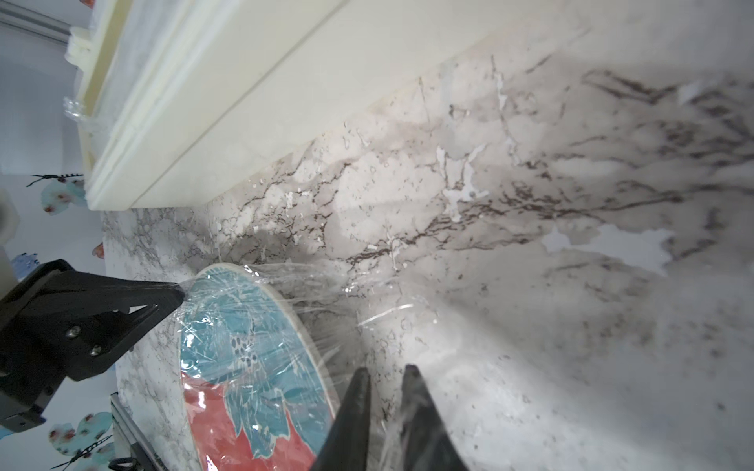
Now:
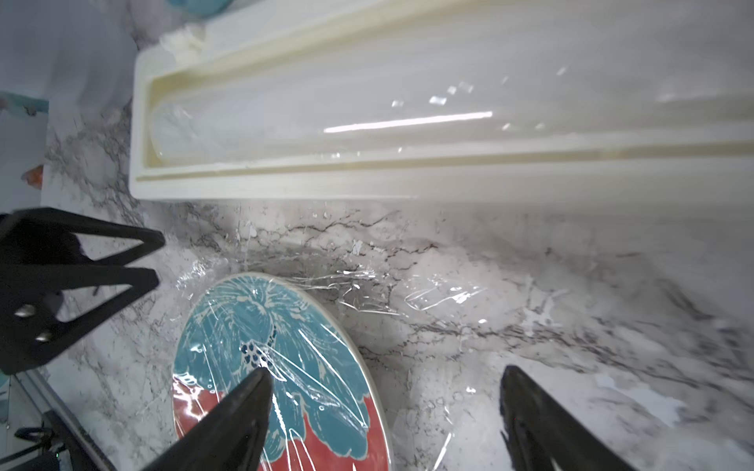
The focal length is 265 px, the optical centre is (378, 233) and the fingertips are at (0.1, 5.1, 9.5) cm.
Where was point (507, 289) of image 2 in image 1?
[422, 176]
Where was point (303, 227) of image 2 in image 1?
[249, 201]
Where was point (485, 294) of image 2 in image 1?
[403, 192]
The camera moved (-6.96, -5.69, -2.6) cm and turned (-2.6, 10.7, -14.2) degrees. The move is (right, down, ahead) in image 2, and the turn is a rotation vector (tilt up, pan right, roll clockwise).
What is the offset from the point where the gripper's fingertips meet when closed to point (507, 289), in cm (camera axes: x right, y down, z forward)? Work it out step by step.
In image 1: (422, 176)
Lens distortion: small
Without the rotation = (422, 176) rotated by (2.6, -10.7, 14.2) degrees = (387, 171)
Disparity in x = 387 − 507 = -120 px
Pixels from centre = 387 − 378 = 9 px
Depth = (focal length × move right − pixels from centre × move ahead) ÷ disparity = (265 × (-6.96) − 9 × (-2.6)) ÷ (-120) = (-1844.4 − (-23.4)) ÷ (-120) = -1821 ÷ (-120) = 15.2 cm
Right of the camera ≈ 7.4 cm
Down from the camera ≈ 3.0 cm
From the fingertips = (right, down, depth) − fingertips = (7.4, 3.0, 15.2) − (0.1, 5.1, 9.5) = (7.3, -2.1, 5.7) cm
If I closed now, would that point be between the fingertips? no
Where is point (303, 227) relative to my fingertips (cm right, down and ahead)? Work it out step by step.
In image 1: (249, 201)
Lens distortion: small
Without the rotation = (249, 201) rotated by (2.6, -10.7, 14.2) degrees = (195, 143)
Disparity in x = 195 − 303 = -108 px
Pixels from centre = 195 − 378 = -183 px
Depth = (focal length × move right − pixels from centre × move ahead) ÷ disparity = (265 × (-6.96) − (-183) × (-2.6)) ÷ (-108) = (-1844.4 − 475.8) ÷ (-108) = -2320.2 ÷ (-108) = 21.5 cm
Right of the camera = (x − centre x) × depth ÷ focal length = (303 − 378) × 21.5 ÷ 265 = -6.1 cm
Down from the camera = (y − centre y) × depth ÷ focal length = (227 − 233) × 21.5 ÷ 265 = -0.5 cm
From the fingertips = (right, down, depth) − fingertips = (-6.1, -0.5, 21.5) − (0.1, 5.1, 9.5) = (-6.2, -5.6, 12.0) cm
If I closed now, would that point be between the fingertips? no
